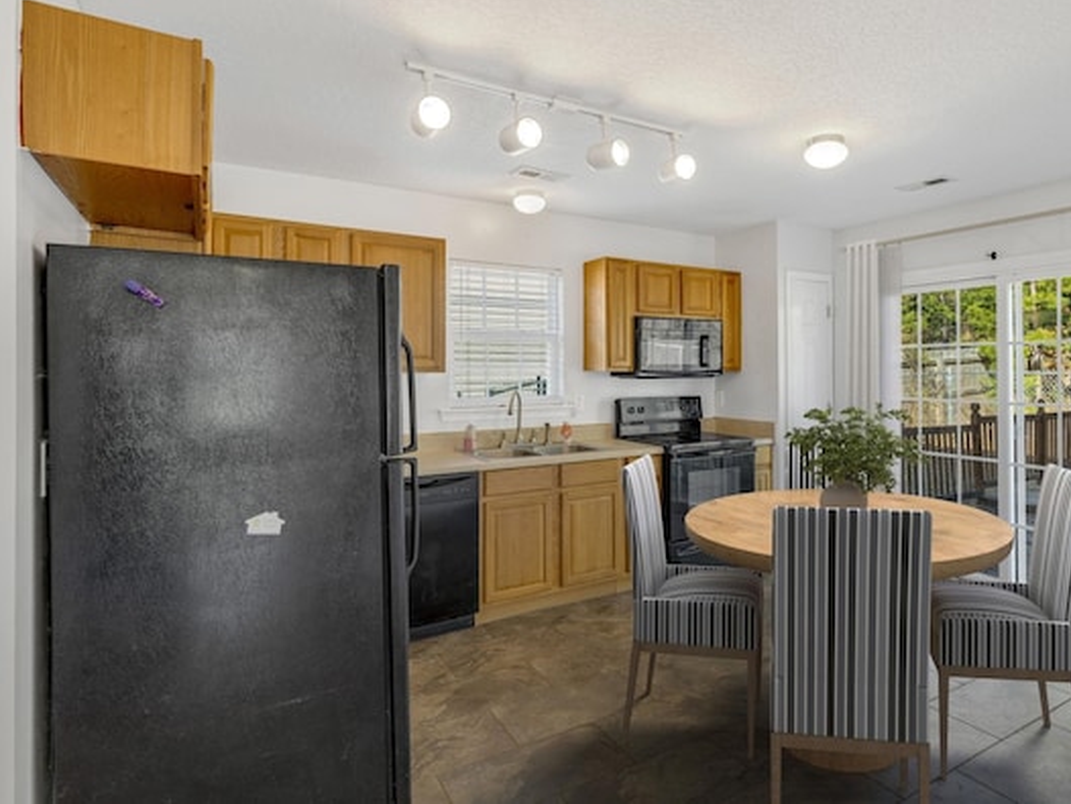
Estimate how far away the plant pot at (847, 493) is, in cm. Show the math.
Edge pixels: (819, 495), (868, 495)
Real size ≈ 19.2 cm
Size in pixels = 868 - 819 = 49 px
Focal length ≈ 640 px
Distance = focal length × real size / size in pixels = 640 × 19.2 / 49 = 250.8 cm
